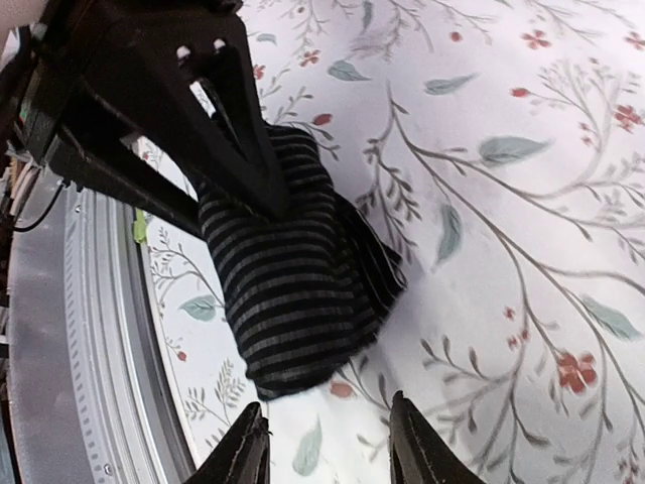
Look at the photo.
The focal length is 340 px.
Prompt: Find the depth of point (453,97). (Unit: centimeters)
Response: 14.0

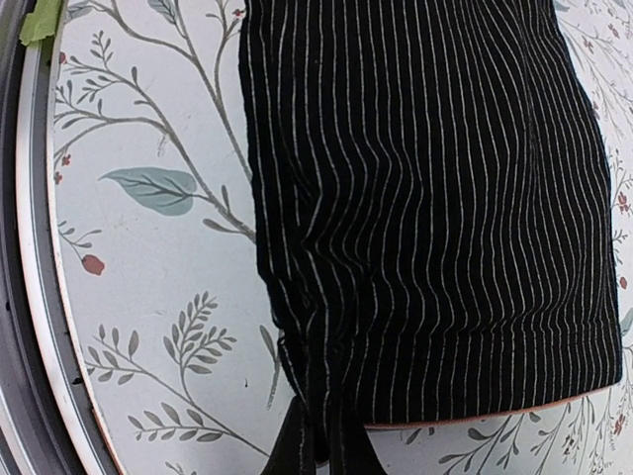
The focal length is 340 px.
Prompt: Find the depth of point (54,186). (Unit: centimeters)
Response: 9.1

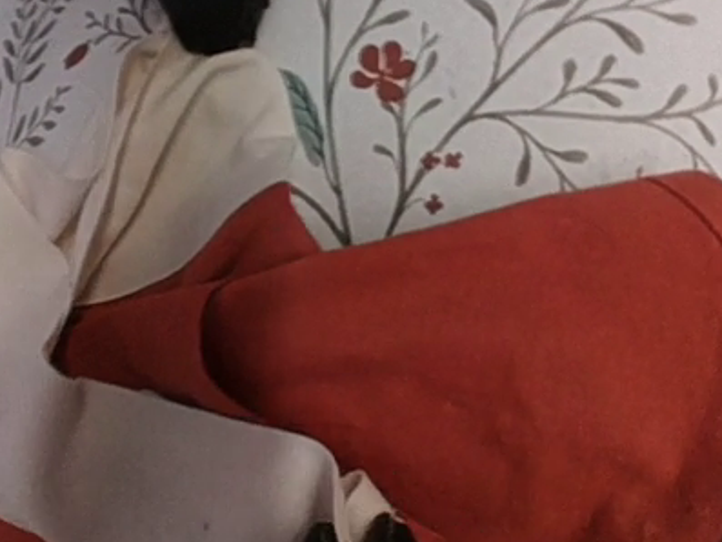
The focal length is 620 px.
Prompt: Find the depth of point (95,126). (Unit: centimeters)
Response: 15.5

